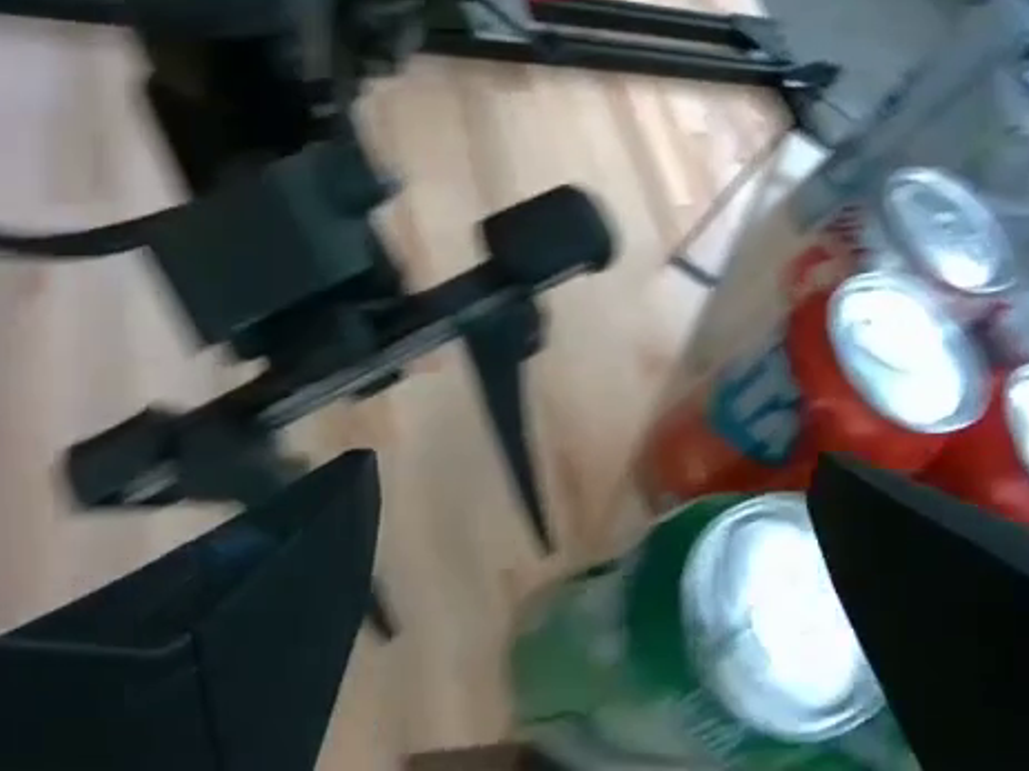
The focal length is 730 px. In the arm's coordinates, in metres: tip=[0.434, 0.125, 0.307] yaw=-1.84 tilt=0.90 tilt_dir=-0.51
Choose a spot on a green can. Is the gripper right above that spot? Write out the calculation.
Green can: pixel (692, 663)
Going straight down, the gripper lands at: (390, 682)
Gap right in the image ≈ 0.041 m
Gap up in the image ≈ -0.017 m, after correcting for the viewing angle (in raw pixels, the point is above the landing spot)
Image right, in the arm's axes = (cos(yaw), sin(yaw)) = (cos(-1.84), sin(-1.84)) = (-0.266, -0.964)
Image up, in the arm's axes = (-sin(yaw), cos(yaw)) = (0.964, -0.266)
Move = gap right · image right + gap up · image up = 0.041 · (-0.266, -0.964) + (-0.017) · (0.964, -0.266) = (-0.027, -0.035) m
Target = tip + move = (0.434, 0.125) + (-0.027, -0.035) = (0.407, 0.090) m
Length of the move = √((-0.027)² + (-0.035)²) = 0.044 m
Lined up (within 0.02 m)? 0.044 ≥ 0.02, so no
